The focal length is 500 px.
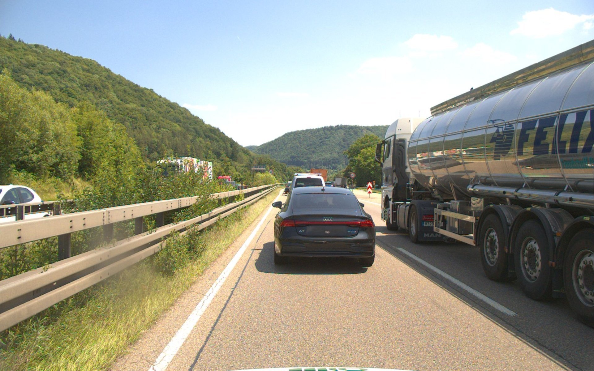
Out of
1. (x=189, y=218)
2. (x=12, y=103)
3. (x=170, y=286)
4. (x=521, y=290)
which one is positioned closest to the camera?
(x=170, y=286)

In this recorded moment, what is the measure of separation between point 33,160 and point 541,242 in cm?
5347

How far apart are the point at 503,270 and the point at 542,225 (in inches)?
55.3

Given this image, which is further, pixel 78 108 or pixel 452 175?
pixel 78 108

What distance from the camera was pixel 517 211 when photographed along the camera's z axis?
7501 mm

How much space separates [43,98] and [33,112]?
34.5 feet

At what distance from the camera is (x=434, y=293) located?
22.5 ft

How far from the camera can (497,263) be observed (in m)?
7.98

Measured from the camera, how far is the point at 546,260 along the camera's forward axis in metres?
6.62

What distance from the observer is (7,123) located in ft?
140

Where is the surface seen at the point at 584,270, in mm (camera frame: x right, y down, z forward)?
(3203, 956, 5660)

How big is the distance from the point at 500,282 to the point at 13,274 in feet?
21.3

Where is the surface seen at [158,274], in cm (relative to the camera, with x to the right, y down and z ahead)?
(-196, 120, 683)

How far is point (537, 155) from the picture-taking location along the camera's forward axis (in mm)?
7054

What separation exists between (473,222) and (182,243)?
18.9ft

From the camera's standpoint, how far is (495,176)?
884cm

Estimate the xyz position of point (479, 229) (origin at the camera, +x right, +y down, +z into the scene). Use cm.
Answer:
(358, 90, 1010)

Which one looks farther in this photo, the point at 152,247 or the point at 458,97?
the point at 458,97

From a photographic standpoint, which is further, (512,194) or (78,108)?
(78,108)

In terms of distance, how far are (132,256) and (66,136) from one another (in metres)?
55.7

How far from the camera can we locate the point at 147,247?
7.10m

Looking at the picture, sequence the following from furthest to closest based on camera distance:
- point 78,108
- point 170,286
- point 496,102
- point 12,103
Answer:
point 78,108, point 12,103, point 496,102, point 170,286

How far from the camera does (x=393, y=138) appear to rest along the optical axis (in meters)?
16.3
